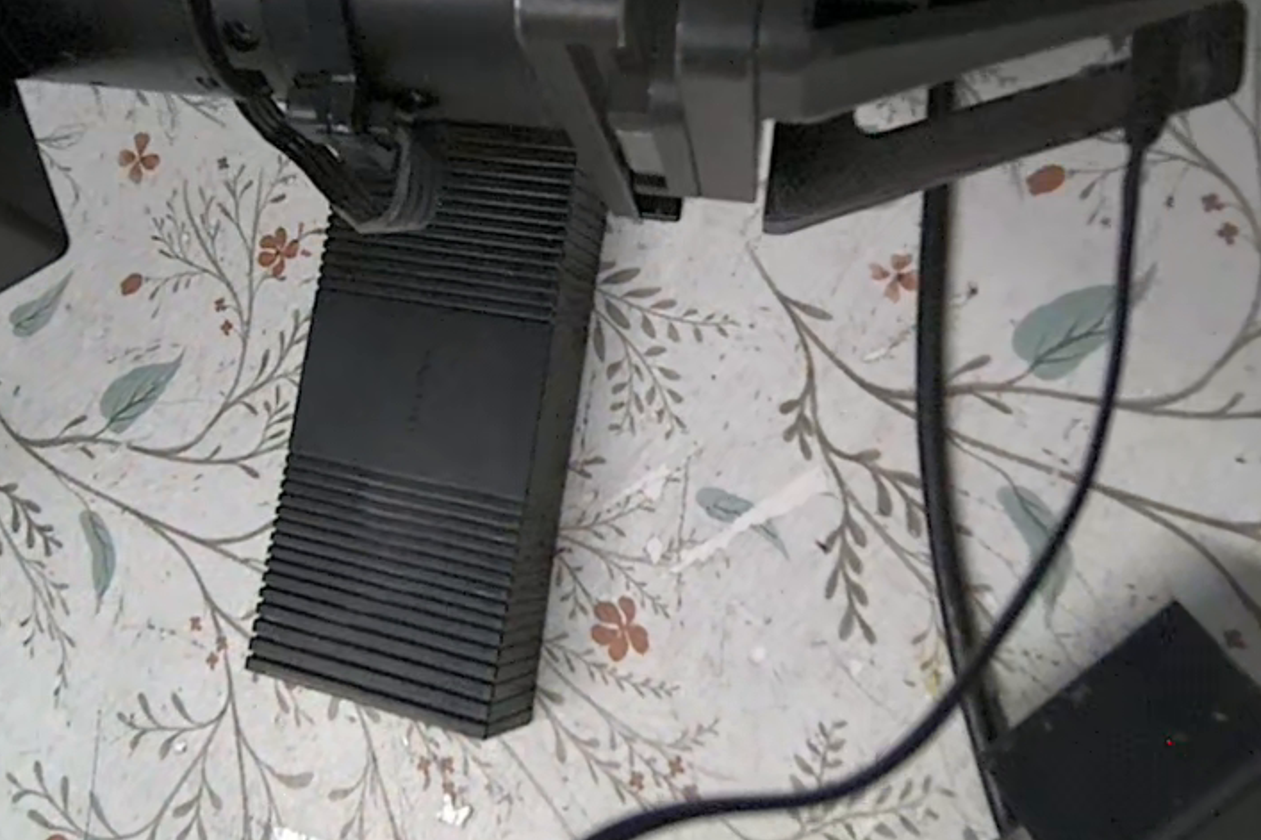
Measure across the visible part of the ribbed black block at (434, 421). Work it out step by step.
Actual size ≈ 6.8 cm
Edge pixels: (297, 400), (569, 442)
Size in the image = √((569 - 297)² + (442 - 400)²) = 275 px
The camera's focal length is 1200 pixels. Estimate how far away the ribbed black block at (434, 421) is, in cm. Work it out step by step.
Depth = focal length · actual size / size in the image = 1200 · 6.8 / 275 = 29.7 cm
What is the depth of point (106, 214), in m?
0.363
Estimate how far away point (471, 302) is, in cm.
28.8
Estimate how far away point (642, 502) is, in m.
0.291
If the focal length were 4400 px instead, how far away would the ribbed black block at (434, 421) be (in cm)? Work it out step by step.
Depth = focal length · actual size / size in the image = 4400 · 6.8 / 275 = 108.8 cm
